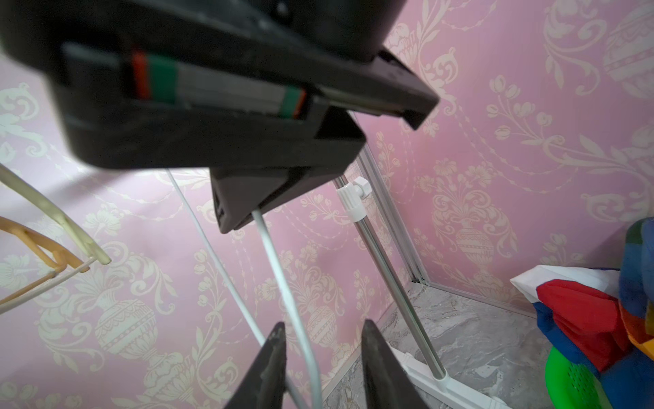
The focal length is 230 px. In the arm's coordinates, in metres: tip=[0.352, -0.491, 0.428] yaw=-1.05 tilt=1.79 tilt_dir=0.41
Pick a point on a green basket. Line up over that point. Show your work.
Green basket: pixel (575, 391)
Where the gripper would land: (324, 330)
Gap right in the picture ≈ 0.185 m
Gap up in the picture ≈ 0.145 m, ignoring height (the point only appears below the landing spot because of the viewpoint)
Picture right, in the arm's axes = (cos(yaw), sin(yaw)) = (cos(-1.05), sin(-1.05)) = (0.498, -0.867)
Picture up, in the arm's axes = (-sin(yaw), cos(yaw)) = (0.867, 0.498)
Move = gap right × picture right + gap up × picture up = 0.185 × (0.498, -0.867) + 0.145 × (0.867, 0.498) = (0.218, -0.088) m
Target = tip + move = (0.352, -0.491) + (0.218, -0.088) = (0.570, -0.579) m
Length of the move = √(0.218² + (-0.088)²) = 0.235 m
Lined up before the move (within 0.02 m)? 0.235 ≥ 0.02, so no
